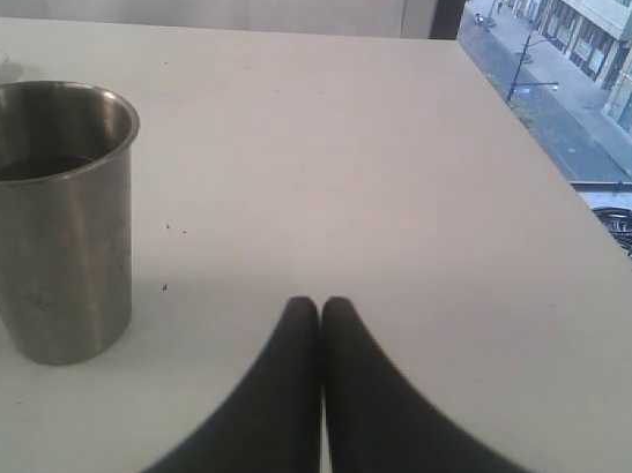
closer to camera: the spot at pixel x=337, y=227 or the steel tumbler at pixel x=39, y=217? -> The steel tumbler at pixel x=39, y=217
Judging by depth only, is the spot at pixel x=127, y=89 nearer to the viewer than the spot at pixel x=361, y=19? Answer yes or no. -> Yes
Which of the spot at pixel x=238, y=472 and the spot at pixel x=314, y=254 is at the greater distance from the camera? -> The spot at pixel x=314, y=254
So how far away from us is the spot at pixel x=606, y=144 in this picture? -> About 1952 millimeters
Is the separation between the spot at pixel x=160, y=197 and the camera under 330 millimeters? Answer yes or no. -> No
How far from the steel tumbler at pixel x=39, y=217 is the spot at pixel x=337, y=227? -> About 220 millimeters
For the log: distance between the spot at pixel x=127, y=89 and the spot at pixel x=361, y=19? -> About 437 millimeters
